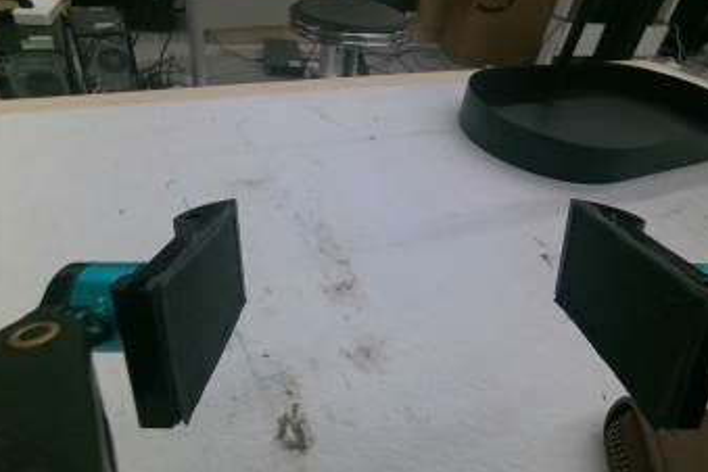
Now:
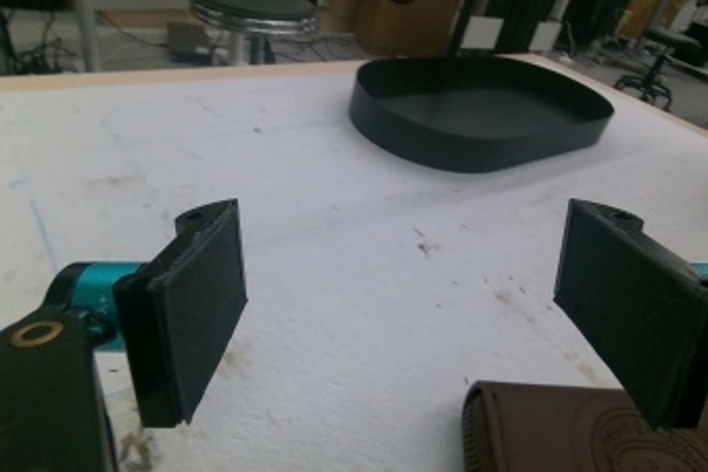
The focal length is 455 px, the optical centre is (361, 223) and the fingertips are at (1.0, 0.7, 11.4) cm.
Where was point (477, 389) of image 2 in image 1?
[624, 405]
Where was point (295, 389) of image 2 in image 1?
[431, 388]
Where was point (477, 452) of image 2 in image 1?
[630, 470]
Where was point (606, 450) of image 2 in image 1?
out of view
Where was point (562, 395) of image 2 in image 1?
out of view
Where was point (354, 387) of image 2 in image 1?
[488, 391]
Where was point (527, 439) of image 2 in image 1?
[686, 464]
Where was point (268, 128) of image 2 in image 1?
[382, 136]
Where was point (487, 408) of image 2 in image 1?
[641, 425]
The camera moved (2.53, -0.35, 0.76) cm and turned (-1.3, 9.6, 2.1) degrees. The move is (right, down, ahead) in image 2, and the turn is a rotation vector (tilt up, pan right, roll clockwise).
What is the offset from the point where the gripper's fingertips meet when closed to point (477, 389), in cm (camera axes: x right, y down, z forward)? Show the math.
Same point in image 1: (624, 405)
Lens distortion: small
With the camera's turn undone = (624, 405) rotated by (1.3, -9.6, -2.1) degrees = (534, 372)
Shift in x = 534 - 477 = 57 px
Pixels from centre = 534 - 361 = 173 px
Depth = (focal length * move right - pixels from centre * move ahead) / shift = (455 * 2.53 - 173 * 0.76) / 57 = (1151.15 - 131.48) / 57 = 1019.67 / 57 = 17.9 cm
Right of the camera = (x - centre x) * depth / focal length = (477 - 361) * 17.9 / 455 = 4.6 cm
Down from the camera = (y - centre y) * depth / focal length = (389 - 223) * 17.9 / 455 = 6.5 cm
From the fingertips = (right, down, depth) - fingertips = (4.6, 6.5, 17.9) - (1.0, 0.7, 11.4) = (3.6, 5.8, 6.5) cm
Would the fingertips close on that exact spot? no
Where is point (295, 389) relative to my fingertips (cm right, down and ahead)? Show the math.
Same point in image 1: (431, 388)
Lens distortion: small
With the camera's turn undone = (431, 388) rotated by (1.3, -9.6, -2.1) degrees = (360, 373)
Shift in x = 360 - 295 = 65 px
Pixels from centre = 360 - 361 = -1 px
Depth = (focal length * move right - pixels from centre * move ahead) / shift = (455 * 2.53 - (-1) * 0.76) / 65 = (1151.15 - (-0.76)) / 65 = 1151.91 / 65 = 17.7 cm
Right of the camera = (x - centre x) * depth / focal length = (295 - 361) * 17.7 / 455 = -2.6 cm
Down from the camera = (y - centre y) * depth / focal length = (389 - 223) * 17.7 / 455 = 6.5 cm
From the fingertips = (right, down, depth) - fingertips = (-2.6, 6.5, 17.7) - (1.0, 0.7, 11.4) = (-3.6, 5.8, 6.3) cm
Would the fingertips close on that exact spot? no
